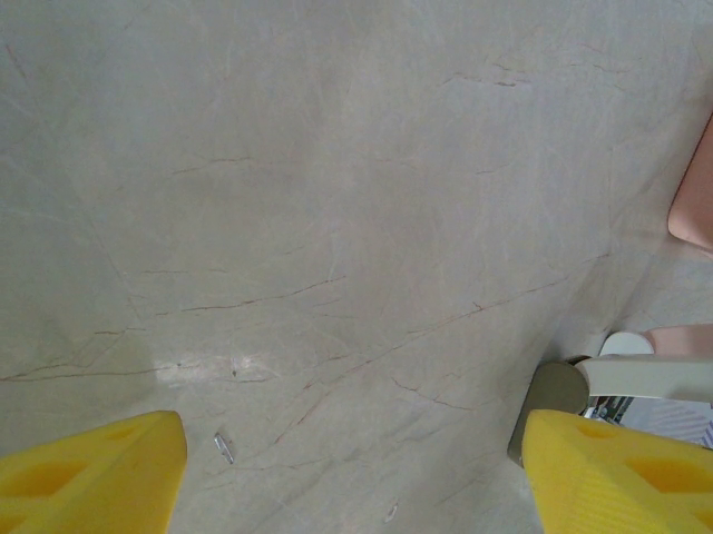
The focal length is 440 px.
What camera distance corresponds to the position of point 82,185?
0.079 metres

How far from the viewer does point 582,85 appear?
158 mm

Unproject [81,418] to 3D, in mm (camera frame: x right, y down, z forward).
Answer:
(-58, 32, 93)

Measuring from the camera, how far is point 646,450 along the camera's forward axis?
0.070 meters

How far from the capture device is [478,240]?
0.153 metres

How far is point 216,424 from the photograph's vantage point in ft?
0.374

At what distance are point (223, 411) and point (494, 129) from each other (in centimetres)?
11.6

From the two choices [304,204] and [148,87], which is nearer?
[148,87]

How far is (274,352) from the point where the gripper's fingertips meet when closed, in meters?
0.035

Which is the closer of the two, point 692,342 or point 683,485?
point 683,485

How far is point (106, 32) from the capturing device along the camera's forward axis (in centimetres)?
7.4

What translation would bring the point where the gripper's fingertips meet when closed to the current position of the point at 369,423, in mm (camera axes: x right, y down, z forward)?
(6, 18, 58)

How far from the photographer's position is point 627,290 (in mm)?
249

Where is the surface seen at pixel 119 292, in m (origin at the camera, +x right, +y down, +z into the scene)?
(-0.047, 0.005, 0.089)

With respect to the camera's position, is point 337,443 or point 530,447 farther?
point 337,443

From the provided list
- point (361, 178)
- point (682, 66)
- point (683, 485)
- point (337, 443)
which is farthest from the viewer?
point (682, 66)

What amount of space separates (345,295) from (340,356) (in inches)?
0.80

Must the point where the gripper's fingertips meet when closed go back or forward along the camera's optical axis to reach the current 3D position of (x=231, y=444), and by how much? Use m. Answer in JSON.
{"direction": "forward", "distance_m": 0.026}

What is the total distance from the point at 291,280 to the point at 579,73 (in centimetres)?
12.9

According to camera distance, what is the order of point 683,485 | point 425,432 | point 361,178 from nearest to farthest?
point 683,485
point 361,178
point 425,432

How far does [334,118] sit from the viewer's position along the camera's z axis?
0.344 feet

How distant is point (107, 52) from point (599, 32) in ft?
0.524

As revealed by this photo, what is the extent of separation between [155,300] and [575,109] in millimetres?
157

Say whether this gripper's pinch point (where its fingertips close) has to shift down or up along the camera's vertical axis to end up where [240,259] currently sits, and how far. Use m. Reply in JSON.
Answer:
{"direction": "up", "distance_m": 0.037}

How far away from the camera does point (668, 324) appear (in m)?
0.318

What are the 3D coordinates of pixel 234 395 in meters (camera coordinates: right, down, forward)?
(-0.030, 0.033, 0.114)

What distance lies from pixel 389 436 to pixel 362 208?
0.293 ft
